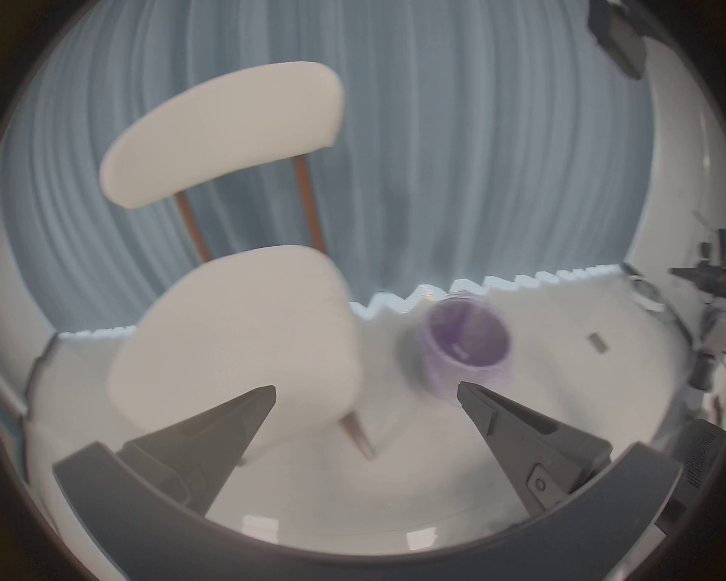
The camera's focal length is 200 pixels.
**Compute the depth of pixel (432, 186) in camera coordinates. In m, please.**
That's 0.602 m.

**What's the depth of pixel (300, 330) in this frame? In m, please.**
It's about 0.212 m away.

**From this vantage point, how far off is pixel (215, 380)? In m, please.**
Around 0.170 m.

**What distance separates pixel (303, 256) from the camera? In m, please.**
Pixel (303, 256) sits about 0.360 m away.

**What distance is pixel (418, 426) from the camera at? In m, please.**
0.472 m from the camera.

